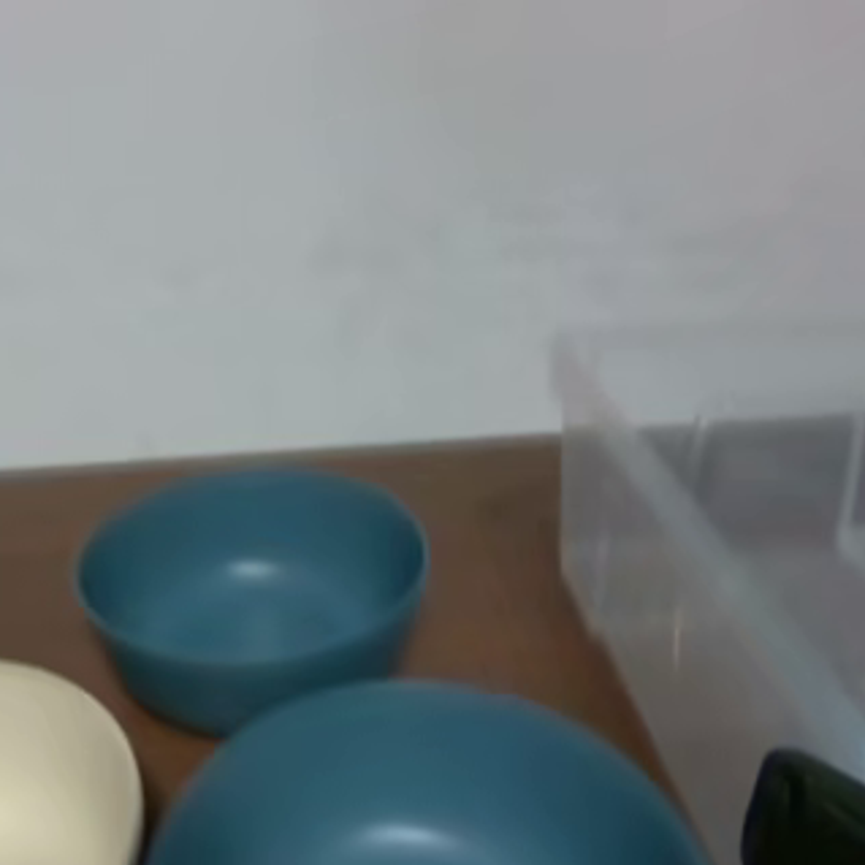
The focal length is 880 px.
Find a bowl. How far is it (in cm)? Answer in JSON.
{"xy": [256, 570], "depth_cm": 49.7}
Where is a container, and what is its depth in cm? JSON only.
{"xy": [863, 497], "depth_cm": 50.4}
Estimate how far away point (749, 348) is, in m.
0.46
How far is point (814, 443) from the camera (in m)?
0.49
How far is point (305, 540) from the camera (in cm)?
49.1
